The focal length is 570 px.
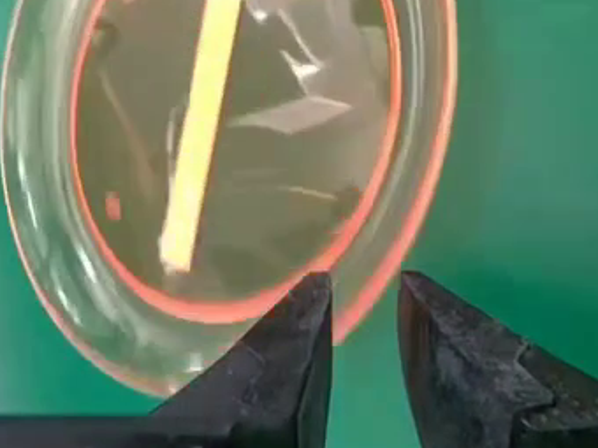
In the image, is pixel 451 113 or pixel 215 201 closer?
pixel 451 113

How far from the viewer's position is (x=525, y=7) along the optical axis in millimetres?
114

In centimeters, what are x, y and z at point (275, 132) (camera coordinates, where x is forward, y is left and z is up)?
(14.8, 0.6, 2.4)

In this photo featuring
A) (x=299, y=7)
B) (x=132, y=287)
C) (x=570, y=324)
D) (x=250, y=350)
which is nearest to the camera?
(x=250, y=350)

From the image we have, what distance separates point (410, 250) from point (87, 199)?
11.0 cm

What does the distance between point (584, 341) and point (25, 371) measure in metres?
0.19

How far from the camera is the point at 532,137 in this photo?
114 millimetres

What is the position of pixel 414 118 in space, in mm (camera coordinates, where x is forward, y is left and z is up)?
(129, -27, 24)

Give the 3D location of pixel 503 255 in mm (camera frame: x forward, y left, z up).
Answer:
(117, -43, -7)

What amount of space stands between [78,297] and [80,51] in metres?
0.08

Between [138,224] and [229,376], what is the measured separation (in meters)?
0.12

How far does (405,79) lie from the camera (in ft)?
0.43

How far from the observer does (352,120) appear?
0.14 metres

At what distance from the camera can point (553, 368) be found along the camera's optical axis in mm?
66

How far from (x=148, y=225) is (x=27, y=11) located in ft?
0.30

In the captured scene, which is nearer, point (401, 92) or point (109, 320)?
point (401, 92)

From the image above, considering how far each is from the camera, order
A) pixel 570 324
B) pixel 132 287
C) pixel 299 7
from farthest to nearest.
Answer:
pixel 132 287 → pixel 299 7 → pixel 570 324

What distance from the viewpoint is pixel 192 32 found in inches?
6.34

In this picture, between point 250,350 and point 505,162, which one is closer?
point 250,350

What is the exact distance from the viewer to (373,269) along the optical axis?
135 mm

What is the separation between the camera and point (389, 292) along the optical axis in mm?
134

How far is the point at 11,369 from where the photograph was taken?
21.7cm

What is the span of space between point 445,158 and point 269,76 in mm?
52
